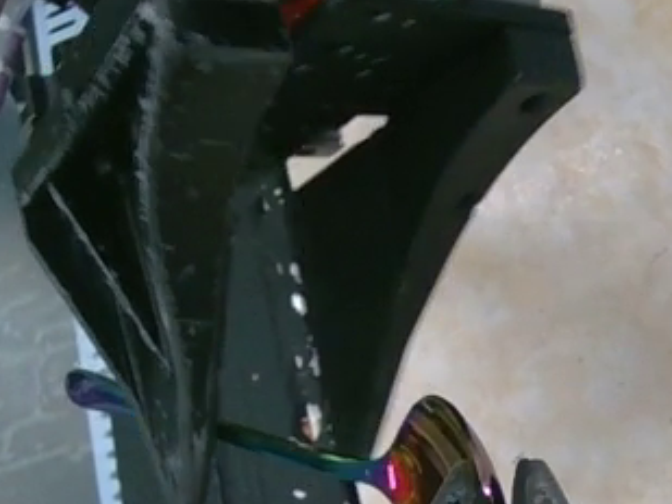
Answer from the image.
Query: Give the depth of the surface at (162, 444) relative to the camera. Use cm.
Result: 22.7
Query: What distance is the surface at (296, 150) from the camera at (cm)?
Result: 24.3
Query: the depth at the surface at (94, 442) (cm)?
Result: 50.6
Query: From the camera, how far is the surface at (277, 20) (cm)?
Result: 16.5
